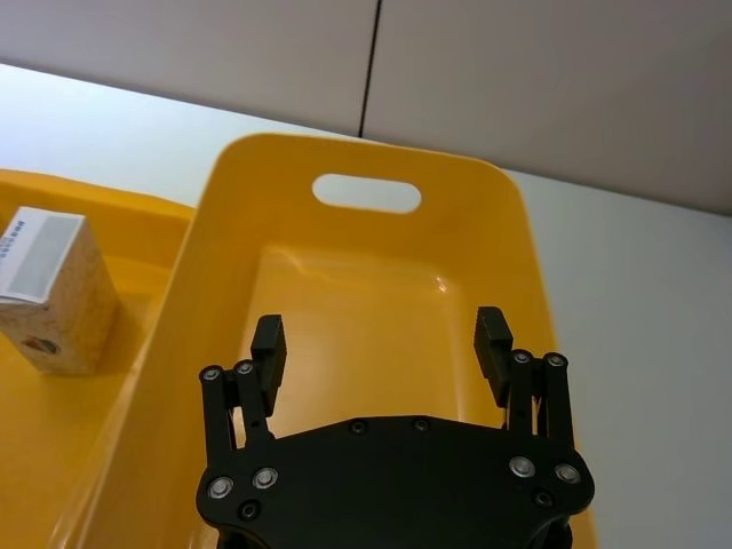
Q1. So which is further, the surface at [706, 333] or the surface at [483, 317]? Use a full sentence.
A1. Comparing how far the surface at [706, 333] and the surface at [483, 317] are from the camera, the farther is the surface at [706, 333].

Q2. So which is further, the surface at [363, 511] or the surface at [343, 243]? Use a full sentence.
A2. Comparing how far the surface at [363, 511] and the surface at [343, 243] are from the camera, the farther is the surface at [343, 243].

Q3. So which is further, the surface at [222, 53] or the surface at [109, 522]? Use a full sentence.
A3. Comparing how far the surface at [222, 53] and the surface at [109, 522] are from the camera, the farther is the surface at [222, 53].

Q4. Please report the distance between the lens and the surface at [34, 122]. [centimeters] Use a full sentence.
A4. Relative to the camera, the surface at [34, 122] sits at a depth of 41.7 centimeters.

Q5. distance from the surface at [343, 243] to the surface at [34, 122], in centimeters? Use a full sentence.
A5. Going straight from the surface at [343, 243] to the surface at [34, 122] covers 31.7 centimeters.

